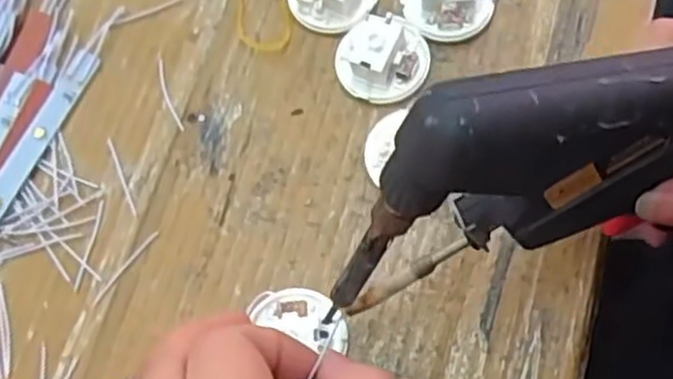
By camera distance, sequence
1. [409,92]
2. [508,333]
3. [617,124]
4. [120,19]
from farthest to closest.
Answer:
[120,19] > [409,92] > [508,333] > [617,124]

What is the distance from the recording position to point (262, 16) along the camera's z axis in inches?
13.24

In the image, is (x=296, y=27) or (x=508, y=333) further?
(x=296, y=27)

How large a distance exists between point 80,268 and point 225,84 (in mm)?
94

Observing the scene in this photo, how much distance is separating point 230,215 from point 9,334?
95mm

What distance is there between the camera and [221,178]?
1.031 ft

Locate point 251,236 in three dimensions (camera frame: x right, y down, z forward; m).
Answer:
(-0.033, 0.019, 0.304)

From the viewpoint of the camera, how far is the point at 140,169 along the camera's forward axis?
321mm

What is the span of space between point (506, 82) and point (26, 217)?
213mm

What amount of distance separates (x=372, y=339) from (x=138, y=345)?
89 millimetres

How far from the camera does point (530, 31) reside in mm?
316

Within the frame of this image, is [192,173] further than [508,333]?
Yes

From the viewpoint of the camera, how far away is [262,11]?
33.8cm

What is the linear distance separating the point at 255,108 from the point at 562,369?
164 millimetres

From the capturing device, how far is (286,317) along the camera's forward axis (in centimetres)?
28.0

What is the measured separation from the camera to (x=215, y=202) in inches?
12.24

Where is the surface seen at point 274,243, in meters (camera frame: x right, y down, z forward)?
(-0.024, 0.022, 0.302)

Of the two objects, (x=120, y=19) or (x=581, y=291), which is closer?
(x=581, y=291)

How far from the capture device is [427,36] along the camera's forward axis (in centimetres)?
32.0

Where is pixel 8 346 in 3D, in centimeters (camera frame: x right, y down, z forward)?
(-12.4, 6.1, 30.4)

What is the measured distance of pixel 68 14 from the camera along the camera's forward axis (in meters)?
0.35

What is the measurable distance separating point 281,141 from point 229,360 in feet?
0.40

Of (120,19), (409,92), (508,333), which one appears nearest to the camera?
(508,333)
